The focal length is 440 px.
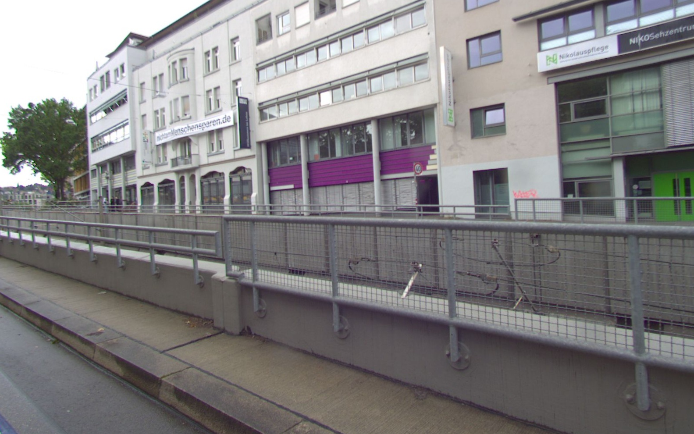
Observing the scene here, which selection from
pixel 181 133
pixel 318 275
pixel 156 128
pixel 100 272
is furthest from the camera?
pixel 156 128

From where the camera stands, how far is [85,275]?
6.95 meters

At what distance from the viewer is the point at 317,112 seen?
98.2 ft

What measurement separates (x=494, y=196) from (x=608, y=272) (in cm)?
1419

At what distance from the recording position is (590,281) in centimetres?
958

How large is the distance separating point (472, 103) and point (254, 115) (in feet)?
59.1

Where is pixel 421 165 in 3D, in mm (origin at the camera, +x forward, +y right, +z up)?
(21494, 3631, 2460)

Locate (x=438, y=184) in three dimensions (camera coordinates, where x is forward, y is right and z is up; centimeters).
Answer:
(2875, 599, 206)

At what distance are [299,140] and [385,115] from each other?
31.3 ft

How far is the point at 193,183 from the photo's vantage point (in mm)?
40922

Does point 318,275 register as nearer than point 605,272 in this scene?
No

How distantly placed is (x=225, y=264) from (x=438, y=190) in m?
15.7

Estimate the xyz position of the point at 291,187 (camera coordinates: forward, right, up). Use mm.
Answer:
(32994, -4202, 2184)

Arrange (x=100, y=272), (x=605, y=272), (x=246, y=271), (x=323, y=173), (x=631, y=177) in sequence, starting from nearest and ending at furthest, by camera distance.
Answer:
(x=100, y=272) → (x=605, y=272) → (x=246, y=271) → (x=631, y=177) → (x=323, y=173)

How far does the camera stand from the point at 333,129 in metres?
30.3

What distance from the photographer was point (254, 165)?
34469 mm

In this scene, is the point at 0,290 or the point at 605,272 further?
the point at 605,272

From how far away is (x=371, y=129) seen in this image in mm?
31402

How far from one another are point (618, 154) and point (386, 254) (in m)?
13.0

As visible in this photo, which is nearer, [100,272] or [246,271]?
[100,272]

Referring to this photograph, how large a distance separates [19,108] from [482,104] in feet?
263

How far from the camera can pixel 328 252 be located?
568 inches

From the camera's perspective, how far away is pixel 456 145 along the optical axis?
23.7m
